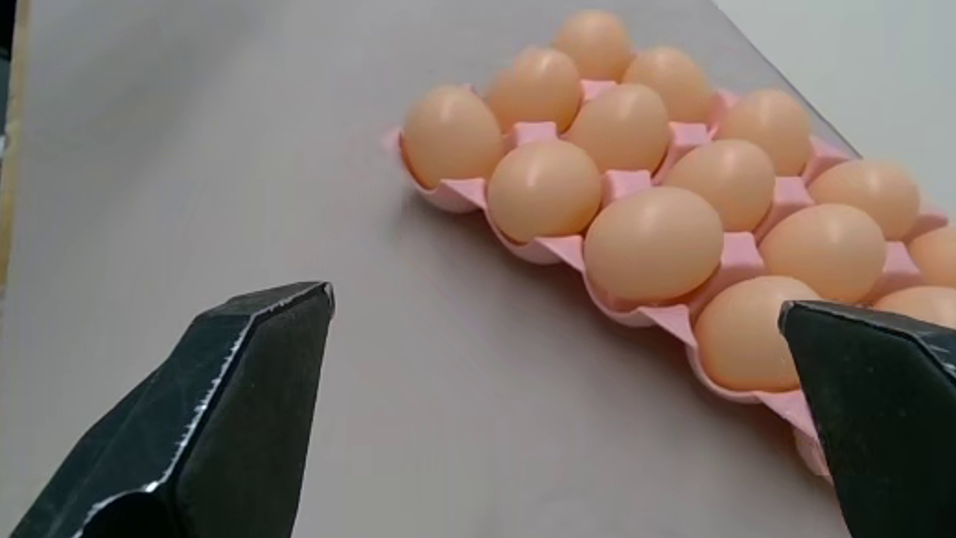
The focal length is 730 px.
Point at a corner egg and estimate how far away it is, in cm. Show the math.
Location: (546, 185)
Edges: (487, 199), (601, 180)
Span in the image = sqrt((601 - 487)^2 + (199 - 180)^2) = 116 px
Real span: about 4.5 cm
Distance from the camera = focal length * real span / span in the image = 730 * 4.5 / 116 = 28.3 cm
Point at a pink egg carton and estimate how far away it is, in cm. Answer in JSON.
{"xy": [459, 196], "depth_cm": 27.9}
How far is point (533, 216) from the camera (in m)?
0.260
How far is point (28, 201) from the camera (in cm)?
29.0
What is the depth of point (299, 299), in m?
0.089
